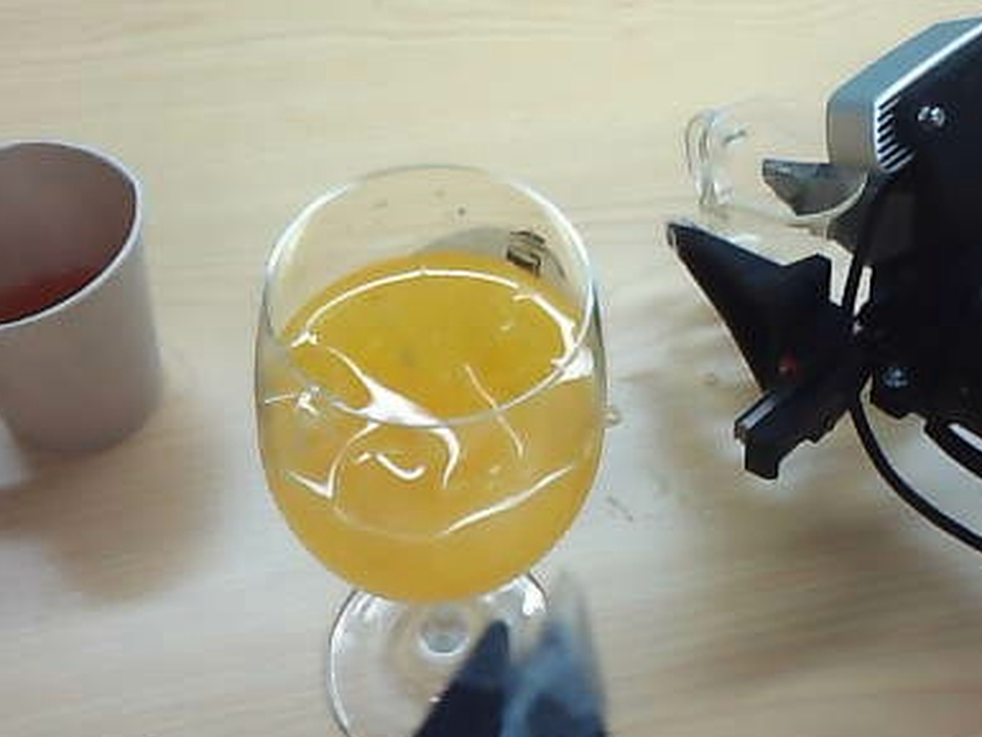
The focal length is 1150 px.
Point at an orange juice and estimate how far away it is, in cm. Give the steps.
Pixel: (427, 388)
Edges: (429, 251), (429, 600)
Span in pixels = 600 − 251 = 349 px
True span ≈ 7.5 cm
Distance = focal length × true span ÷ span in pixels = 1150 × 7.5 ÷ 349 = 24.7 cm
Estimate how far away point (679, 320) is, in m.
0.475
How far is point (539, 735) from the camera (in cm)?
36.5
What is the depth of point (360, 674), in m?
0.368
